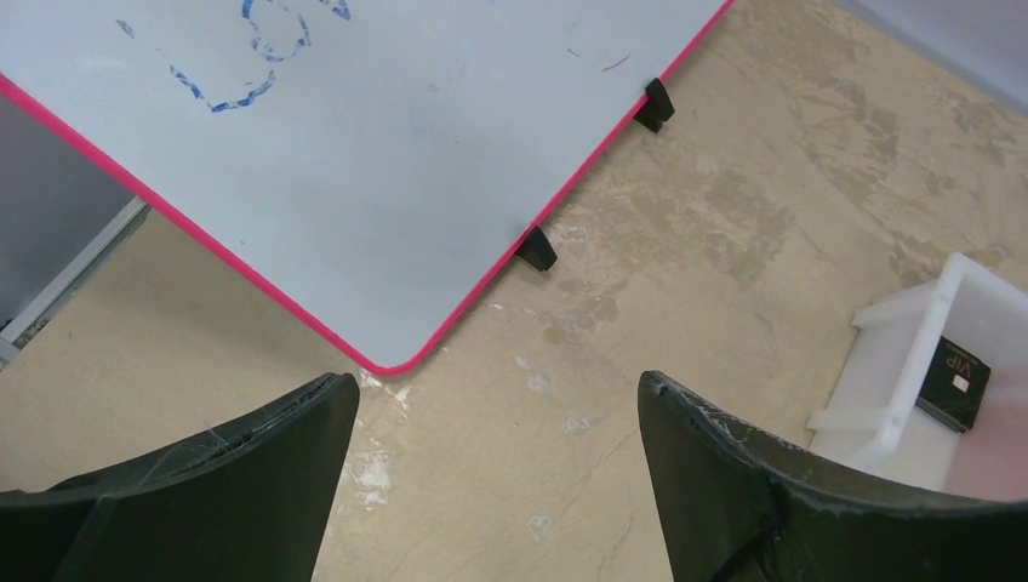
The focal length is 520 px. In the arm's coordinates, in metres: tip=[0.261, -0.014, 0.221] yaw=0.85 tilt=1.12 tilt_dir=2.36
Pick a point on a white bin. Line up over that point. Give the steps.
White bin: pixel (875, 435)
Spot straight below the gripper: (471, 422)
Offset right in the picture ≈ 0.230 m
Offset up in the picture ≈ -0.011 m
Picture right, in the arm's axes = (cos(yaw), sin(yaw)) = (cos(0.85), sin(0.85)) = (0.660, 0.751)
Picture up, in the arm's axes = (-sin(yaw), cos(yaw)) = (-0.751, 0.660)
Move = offset right × picture right + offset up × picture up = 0.230 × (0.660, 0.751) + (-0.011) × (-0.751, 0.660) = (0.160, 0.165) m
New position = tip + move = (0.261, -0.014) + (0.160, 0.165) = (0.421, 0.151) m
Distance to move = √(0.160² + 0.165²) = 0.230 m
Already lined up (within 0.02 m)? 0.230 ≥ 0.02, so no
